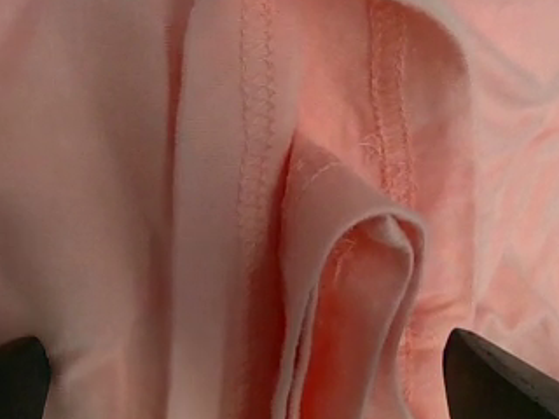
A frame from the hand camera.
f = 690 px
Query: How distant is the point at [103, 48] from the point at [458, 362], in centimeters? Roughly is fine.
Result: Straight line: 9 cm.
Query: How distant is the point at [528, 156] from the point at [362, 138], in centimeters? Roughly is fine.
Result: Straight line: 9 cm.
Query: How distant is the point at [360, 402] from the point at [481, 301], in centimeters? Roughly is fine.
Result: Straight line: 11 cm.
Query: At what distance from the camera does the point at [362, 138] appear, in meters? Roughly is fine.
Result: Maybe 0.17 m.
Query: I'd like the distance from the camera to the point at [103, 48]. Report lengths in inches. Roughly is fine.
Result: 5 in or so.
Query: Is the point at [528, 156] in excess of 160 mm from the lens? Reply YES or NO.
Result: YES.
